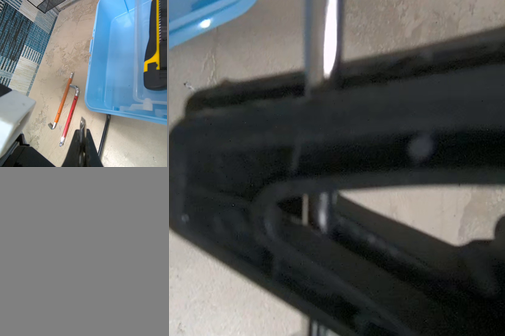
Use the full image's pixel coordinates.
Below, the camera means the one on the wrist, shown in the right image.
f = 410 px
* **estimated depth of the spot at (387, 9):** 0.312 meters.
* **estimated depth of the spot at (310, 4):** 0.061 meters.
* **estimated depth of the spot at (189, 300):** 0.196 meters.
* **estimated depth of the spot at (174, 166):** 0.053 meters.
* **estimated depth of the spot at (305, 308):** 0.059 meters.
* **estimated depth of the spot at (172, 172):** 0.053 meters.
